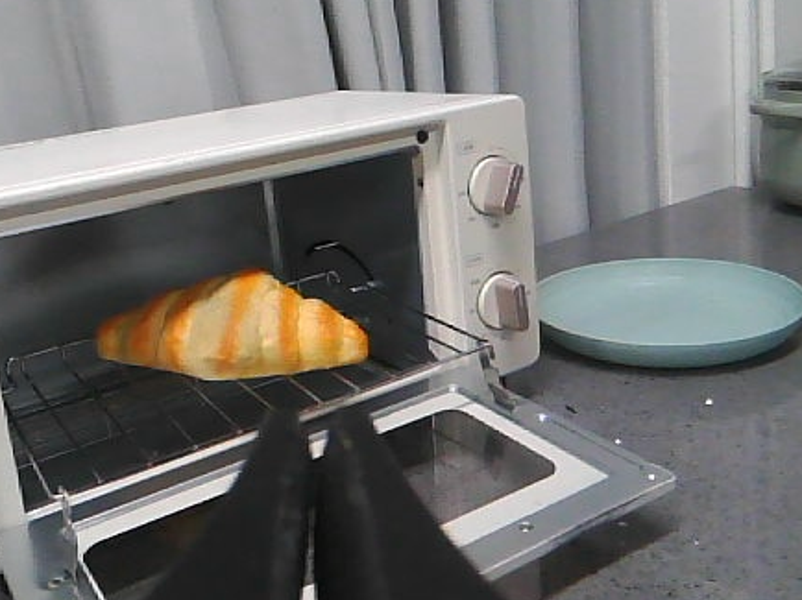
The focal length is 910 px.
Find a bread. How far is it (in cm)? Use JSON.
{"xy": [243, 325], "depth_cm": 48.6}
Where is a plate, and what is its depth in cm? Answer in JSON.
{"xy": [640, 312], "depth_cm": 73.1}
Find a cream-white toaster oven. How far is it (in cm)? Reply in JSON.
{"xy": [250, 178], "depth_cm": 47.6}
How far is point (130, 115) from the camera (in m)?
0.740
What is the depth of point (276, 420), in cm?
10.5
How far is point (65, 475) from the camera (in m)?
0.511
